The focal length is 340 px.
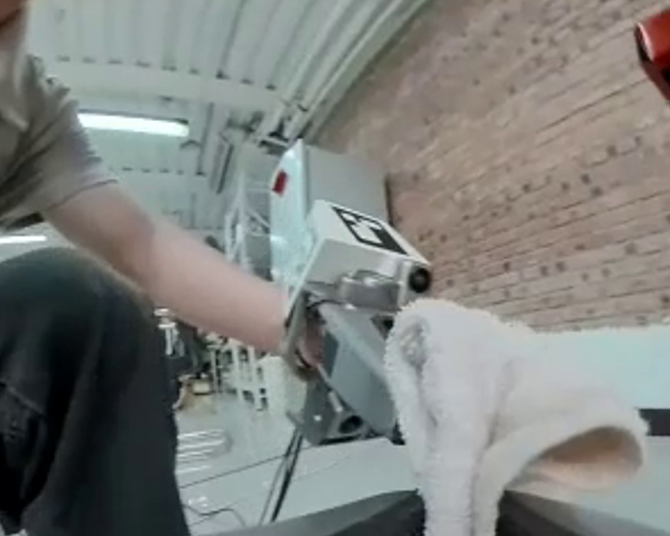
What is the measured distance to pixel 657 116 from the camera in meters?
0.77

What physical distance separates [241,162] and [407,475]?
3.42 meters

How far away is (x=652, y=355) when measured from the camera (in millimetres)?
723

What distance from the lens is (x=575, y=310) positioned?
1.02 meters

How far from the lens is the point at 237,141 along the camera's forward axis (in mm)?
3800

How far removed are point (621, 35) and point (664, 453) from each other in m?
1.44

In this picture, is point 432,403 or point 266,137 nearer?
point 432,403

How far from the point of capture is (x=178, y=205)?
501.4 centimetres

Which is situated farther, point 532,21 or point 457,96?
point 457,96

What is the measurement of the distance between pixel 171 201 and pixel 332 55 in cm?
327.2

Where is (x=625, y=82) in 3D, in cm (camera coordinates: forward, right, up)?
(86.6, 92.6, 71.0)

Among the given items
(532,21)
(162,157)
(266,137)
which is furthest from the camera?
(162,157)

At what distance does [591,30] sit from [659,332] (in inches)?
46.79

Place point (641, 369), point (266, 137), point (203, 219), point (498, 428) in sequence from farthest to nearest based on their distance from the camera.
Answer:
point (203, 219) > point (266, 137) > point (641, 369) > point (498, 428)

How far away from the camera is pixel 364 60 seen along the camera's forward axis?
258.3 centimetres

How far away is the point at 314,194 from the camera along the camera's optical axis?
191.8cm

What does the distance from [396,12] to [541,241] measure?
1.92 m

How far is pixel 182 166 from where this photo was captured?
15.007ft

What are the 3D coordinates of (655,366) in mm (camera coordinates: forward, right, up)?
(705, 944, -279)

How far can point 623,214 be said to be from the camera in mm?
873

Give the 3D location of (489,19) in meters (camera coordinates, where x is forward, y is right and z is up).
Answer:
(1.481, 0.660, 1.298)

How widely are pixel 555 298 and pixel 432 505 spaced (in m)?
1.29

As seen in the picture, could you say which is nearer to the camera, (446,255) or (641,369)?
(641,369)
